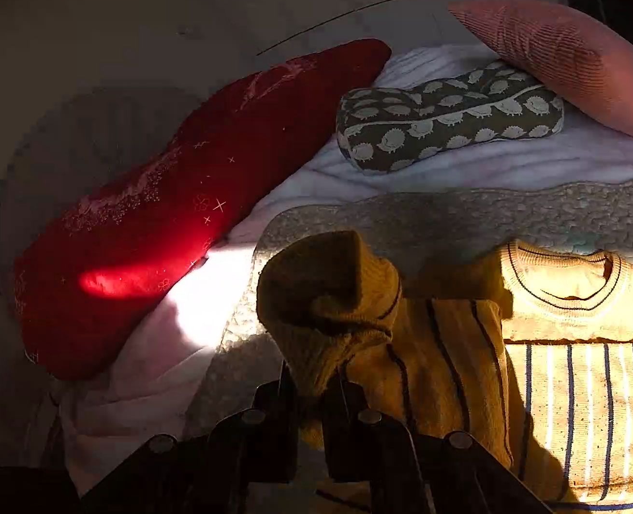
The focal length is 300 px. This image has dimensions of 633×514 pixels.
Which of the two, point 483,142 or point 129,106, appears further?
point 129,106

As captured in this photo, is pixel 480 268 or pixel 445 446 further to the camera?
pixel 480 268

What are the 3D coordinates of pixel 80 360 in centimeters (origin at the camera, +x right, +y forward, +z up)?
(-50.2, 45.5, -21.0)

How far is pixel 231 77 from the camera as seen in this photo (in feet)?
5.414

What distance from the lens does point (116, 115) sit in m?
1.055

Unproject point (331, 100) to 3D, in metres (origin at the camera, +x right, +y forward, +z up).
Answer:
(0.038, 0.652, 0.382)

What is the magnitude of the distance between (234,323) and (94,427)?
37.3cm

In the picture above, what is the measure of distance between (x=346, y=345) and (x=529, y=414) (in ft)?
0.622

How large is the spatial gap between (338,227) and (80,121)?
4.304ft

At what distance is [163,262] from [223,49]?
5.938 ft

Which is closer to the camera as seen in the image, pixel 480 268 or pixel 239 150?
pixel 480 268

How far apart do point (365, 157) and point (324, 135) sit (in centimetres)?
24.1

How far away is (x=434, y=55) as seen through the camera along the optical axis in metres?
0.824

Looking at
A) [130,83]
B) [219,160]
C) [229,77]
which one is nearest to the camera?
[219,160]

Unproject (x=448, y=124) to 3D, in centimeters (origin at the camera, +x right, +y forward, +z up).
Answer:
(20.5, 39.4, 20.7)

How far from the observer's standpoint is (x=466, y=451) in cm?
5.8

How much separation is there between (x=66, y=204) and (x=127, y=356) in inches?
34.91

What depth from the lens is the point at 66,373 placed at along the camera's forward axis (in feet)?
1.433

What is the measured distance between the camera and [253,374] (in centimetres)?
33.7

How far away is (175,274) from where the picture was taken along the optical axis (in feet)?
1.784

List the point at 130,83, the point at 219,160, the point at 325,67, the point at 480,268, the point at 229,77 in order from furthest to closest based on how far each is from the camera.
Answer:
the point at 229,77, the point at 130,83, the point at 325,67, the point at 219,160, the point at 480,268

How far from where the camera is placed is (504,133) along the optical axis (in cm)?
36.8

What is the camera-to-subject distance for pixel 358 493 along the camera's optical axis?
19.1cm
